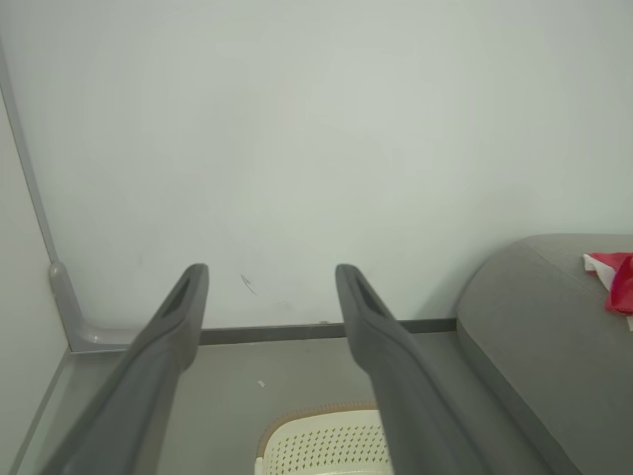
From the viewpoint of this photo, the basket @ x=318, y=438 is 0.50 m away.
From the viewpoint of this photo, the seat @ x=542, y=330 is 0.59 m away.
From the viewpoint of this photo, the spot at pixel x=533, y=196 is 0.71 m away.
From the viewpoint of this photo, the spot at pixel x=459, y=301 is 0.80 m away.
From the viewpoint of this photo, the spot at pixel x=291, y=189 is 0.57 m away.
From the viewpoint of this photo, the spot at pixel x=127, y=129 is 0.45 m away.
